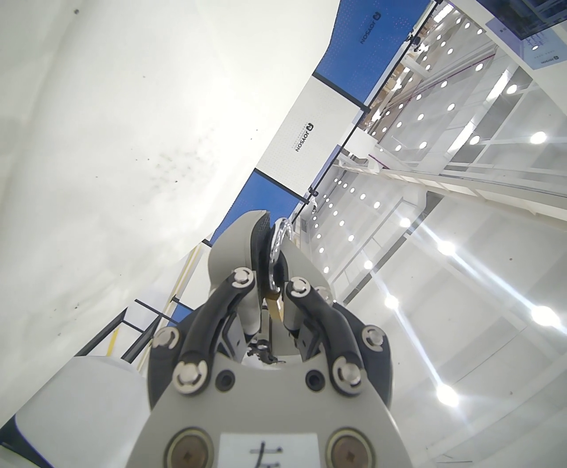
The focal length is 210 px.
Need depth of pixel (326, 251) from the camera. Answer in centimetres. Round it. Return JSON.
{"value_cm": 1116}
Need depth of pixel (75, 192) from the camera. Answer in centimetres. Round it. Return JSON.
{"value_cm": 11}
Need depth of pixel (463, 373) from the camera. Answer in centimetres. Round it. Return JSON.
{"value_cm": 560}
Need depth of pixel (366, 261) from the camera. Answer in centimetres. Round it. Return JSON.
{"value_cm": 955}
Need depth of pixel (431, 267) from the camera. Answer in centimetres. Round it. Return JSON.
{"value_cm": 763}
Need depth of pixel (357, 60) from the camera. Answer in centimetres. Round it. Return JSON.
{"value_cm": 252}
